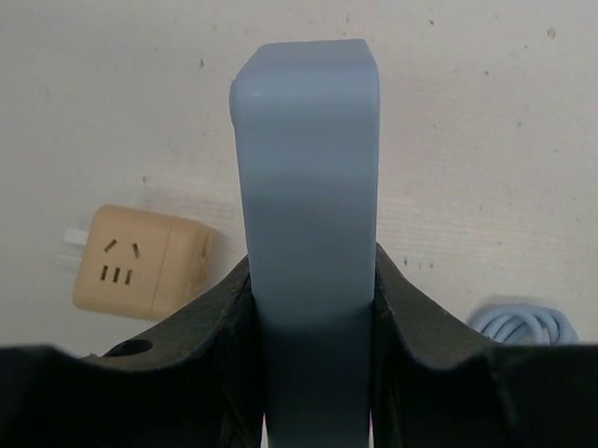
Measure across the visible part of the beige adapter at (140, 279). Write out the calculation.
Actual size ~ 5.5 cm
Endpoints: (134, 317), (153, 212)
Size in pixels = sqrt((153 - 134)**2 + (317 - 212)**2) = 107 px
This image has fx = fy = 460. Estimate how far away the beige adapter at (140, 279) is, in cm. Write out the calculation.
Distance from the camera = focal length * actual size / size in pixels = 460 * 5.5 / 107 = 23.6 cm
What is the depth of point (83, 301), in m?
0.236
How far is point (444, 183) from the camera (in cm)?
32.9
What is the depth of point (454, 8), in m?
0.356
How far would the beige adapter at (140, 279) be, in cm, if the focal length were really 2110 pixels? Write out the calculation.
Distance from the camera = focal length * actual size / size in pixels = 2110 * 5.5 / 107 = 108.5 cm
